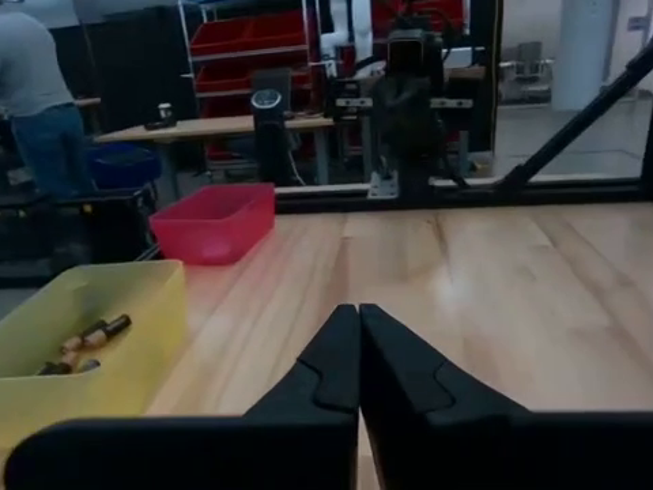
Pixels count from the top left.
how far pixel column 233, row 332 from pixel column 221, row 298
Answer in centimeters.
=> 8cm
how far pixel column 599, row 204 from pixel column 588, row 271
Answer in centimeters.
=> 26cm
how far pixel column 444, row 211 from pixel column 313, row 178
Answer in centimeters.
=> 282cm
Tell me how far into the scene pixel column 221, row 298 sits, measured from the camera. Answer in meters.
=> 0.50m
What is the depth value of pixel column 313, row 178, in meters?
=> 3.48m
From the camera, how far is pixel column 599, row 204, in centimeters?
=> 69cm
